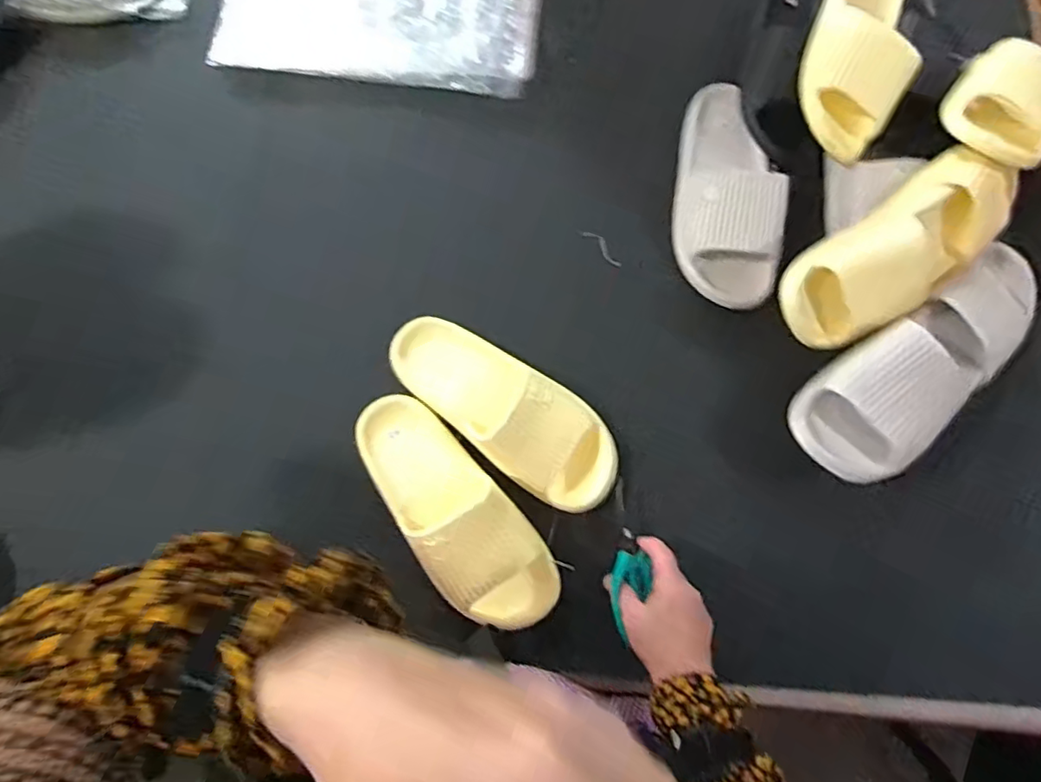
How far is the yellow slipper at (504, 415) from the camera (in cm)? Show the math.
Edges: (398, 329), (612, 489)
True size across the view ≈ 27.5 cm
Apparent size = √((612 - 398)² + (489 - 329)²) = 267 px
Focal length ≈ 580 px
Distance = focal length × true size / apparent size = 580 × 27.5 / 267 = 59.7 cm
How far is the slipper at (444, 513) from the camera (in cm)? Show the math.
Edges: (366, 407), (534, 624)
True size across the view ≈ 27.1 cm
Apparent size = √((534 - 366)² + (624 - 407)²) = 274 px
Distance = focal length × true size / apparent size = 580 × 27.1 / 274 = 57.4 cm
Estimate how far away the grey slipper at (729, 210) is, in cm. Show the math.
Edges: (737, 87), (715, 304)
True size across the view ≈ 24.7 cm
Apparent size = √((737 - 715)² + (304 - 87)²) = 218 px
Distance = focal length × true size / apparent size = 580 × 24.7 / 218 = 65.7 cm
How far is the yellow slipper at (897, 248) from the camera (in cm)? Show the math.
Edges: (791, 333), (1015, 170)
True size across the view ≈ 27.6 cm
Apparent size = √((1015 - 791)² + (333 - 170)²) = 277 px
Distance = focal length × true size / apparent size = 580 × 27.6 / 277 = 57.8 cm
